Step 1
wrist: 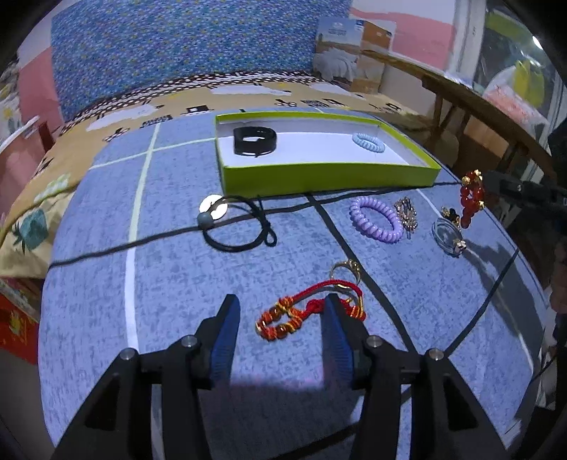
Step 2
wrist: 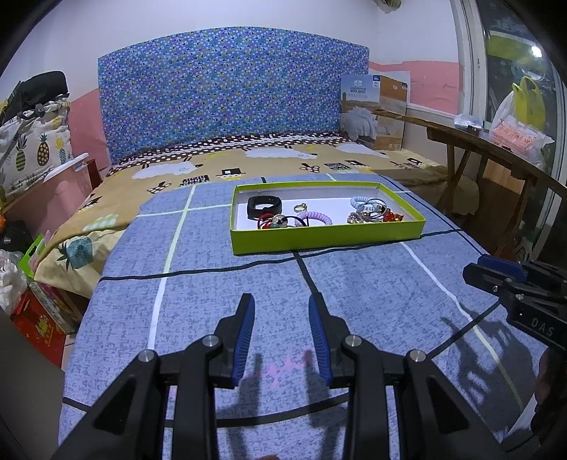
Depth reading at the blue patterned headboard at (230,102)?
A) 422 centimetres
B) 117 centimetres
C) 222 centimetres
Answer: B) 117 centimetres
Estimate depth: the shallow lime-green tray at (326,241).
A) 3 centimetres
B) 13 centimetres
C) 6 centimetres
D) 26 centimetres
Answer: D) 26 centimetres
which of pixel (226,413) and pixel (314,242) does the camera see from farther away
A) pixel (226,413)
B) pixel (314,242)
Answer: B) pixel (314,242)
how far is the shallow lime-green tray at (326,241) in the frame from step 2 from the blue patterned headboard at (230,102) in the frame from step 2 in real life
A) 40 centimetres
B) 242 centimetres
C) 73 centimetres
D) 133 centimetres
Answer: D) 133 centimetres
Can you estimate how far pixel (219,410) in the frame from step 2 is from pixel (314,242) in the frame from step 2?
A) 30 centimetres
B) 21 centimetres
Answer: B) 21 centimetres
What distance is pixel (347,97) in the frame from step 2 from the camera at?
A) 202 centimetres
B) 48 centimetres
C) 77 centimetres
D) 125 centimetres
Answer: D) 125 centimetres
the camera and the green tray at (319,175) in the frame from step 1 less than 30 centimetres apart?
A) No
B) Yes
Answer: B) Yes
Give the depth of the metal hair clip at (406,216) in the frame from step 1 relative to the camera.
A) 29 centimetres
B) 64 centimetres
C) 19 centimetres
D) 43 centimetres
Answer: C) 19 centimetres
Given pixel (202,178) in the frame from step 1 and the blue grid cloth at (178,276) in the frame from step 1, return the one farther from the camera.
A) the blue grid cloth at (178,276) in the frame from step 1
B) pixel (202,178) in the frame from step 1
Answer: B) pixel (202,178) in the frame from step 1
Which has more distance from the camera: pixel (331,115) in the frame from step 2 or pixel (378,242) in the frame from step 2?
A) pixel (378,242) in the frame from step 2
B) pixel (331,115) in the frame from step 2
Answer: B) pixel (331,115) in the frame from step 2
